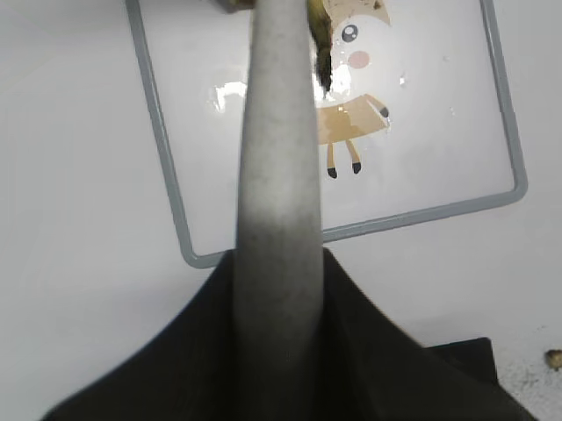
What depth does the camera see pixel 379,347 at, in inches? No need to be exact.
The camera is 3 in from pixel 379,347.
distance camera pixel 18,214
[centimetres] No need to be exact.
Estimated at 29 cm.
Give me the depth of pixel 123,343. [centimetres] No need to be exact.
I'd estimate 29 cm.
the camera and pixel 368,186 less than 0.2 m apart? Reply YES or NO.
NO
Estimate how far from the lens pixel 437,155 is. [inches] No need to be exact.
Its depth is about 11 in.
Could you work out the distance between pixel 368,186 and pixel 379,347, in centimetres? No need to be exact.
Straight line: 21 cm.
